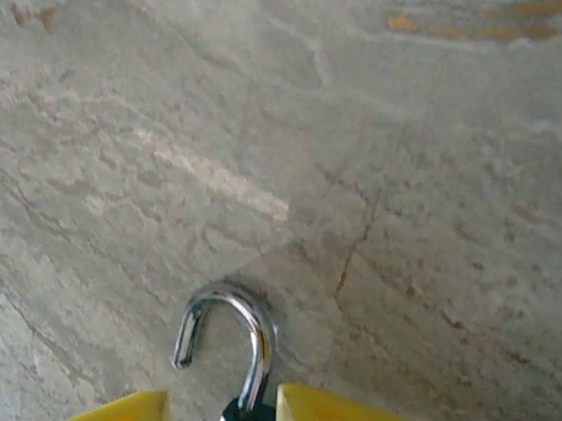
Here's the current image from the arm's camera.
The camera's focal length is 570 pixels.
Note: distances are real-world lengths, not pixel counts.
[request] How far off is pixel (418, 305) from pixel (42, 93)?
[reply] about 8.3 centimetres
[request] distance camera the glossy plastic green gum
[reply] I can't find the glossy plastic green gum in this picture.
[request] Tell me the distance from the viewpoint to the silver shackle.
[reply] about 10.7 centimetres
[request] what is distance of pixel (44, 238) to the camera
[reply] about 12.4 centimetres
